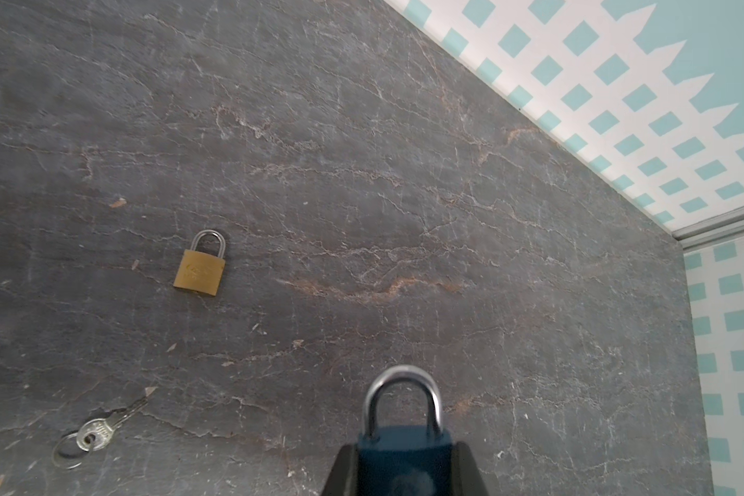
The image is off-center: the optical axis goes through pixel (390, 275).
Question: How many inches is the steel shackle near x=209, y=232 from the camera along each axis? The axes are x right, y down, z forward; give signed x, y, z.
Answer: -5.1, -0.9, 9.4

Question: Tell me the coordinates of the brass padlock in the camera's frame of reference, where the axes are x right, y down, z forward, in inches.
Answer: -5.1, 0.2, 8.9

